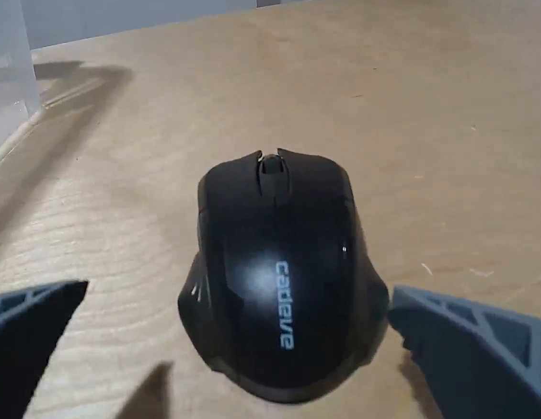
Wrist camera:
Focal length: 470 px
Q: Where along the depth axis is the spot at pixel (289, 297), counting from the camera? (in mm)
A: 145 millimetres
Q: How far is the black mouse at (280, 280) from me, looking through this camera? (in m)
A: 0.147 metres
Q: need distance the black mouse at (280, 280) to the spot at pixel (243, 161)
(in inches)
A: 2.8 inches
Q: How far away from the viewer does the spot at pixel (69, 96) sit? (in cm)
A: 34.6 centimetres
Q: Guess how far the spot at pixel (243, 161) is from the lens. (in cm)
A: 20.1 centimetres
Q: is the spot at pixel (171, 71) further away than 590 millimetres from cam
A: Nope
